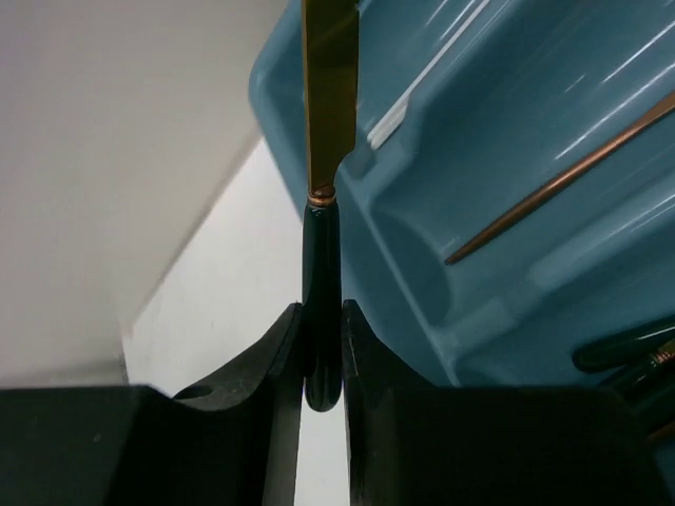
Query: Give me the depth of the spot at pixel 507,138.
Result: roughly 9.8in
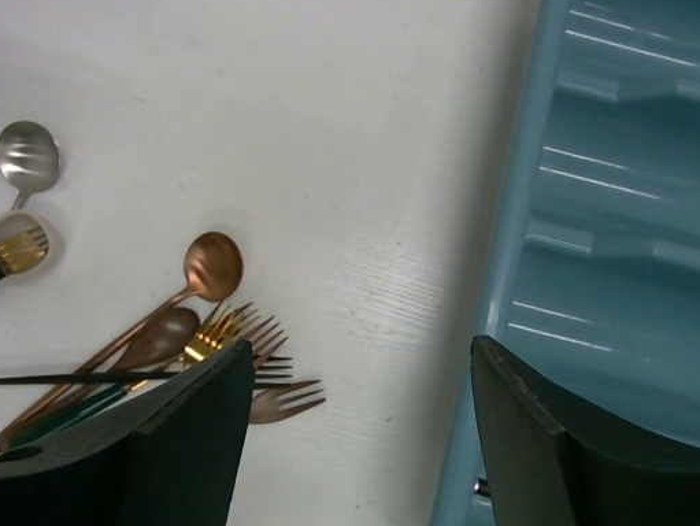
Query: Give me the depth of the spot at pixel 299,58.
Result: roughly 17.6in
